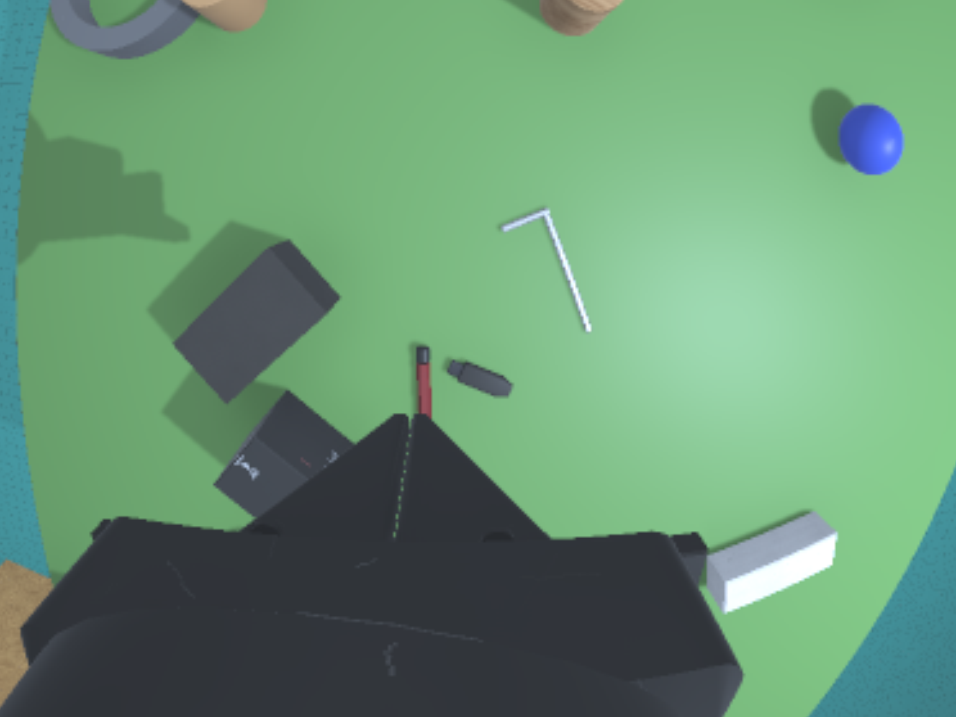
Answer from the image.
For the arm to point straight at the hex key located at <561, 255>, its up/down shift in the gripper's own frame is 2.4 centimetres up.
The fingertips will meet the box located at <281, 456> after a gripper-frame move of 6.5 centimetres to the left, 5.8 centimetres down and 8.2 centimetres forward.
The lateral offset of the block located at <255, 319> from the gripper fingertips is 7.9 centimetres to the left.
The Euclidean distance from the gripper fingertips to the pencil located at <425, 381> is 14.4 centimetres.
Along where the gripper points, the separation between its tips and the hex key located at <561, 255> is 14.5 centimetres.
